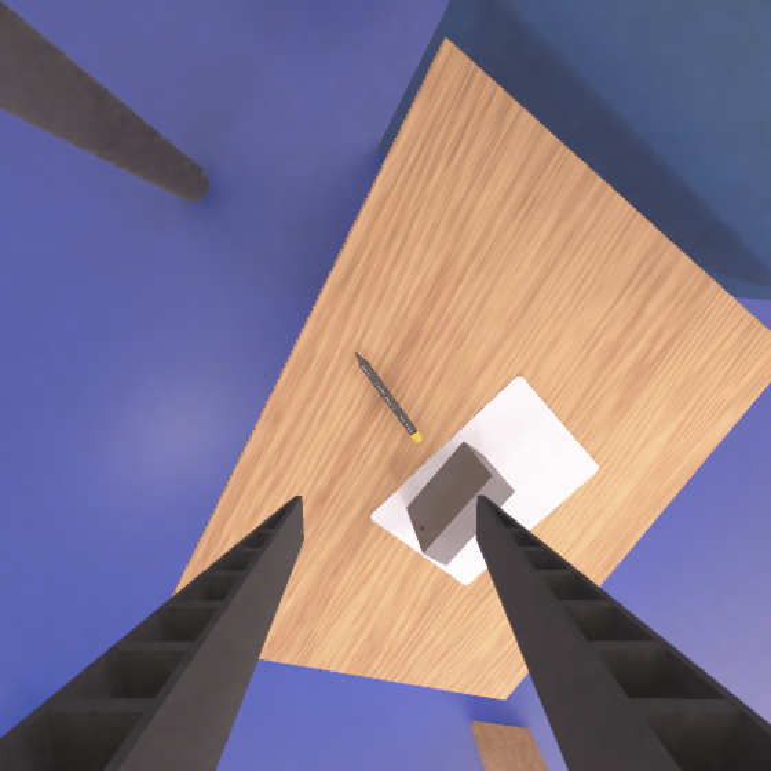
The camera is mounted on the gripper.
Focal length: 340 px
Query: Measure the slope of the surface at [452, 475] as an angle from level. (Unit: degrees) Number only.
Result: 90
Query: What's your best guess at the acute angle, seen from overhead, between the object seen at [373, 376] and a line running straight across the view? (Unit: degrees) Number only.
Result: 57
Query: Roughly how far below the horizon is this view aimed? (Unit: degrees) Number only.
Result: 68
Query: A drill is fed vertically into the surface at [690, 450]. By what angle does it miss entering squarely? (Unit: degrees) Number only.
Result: 0
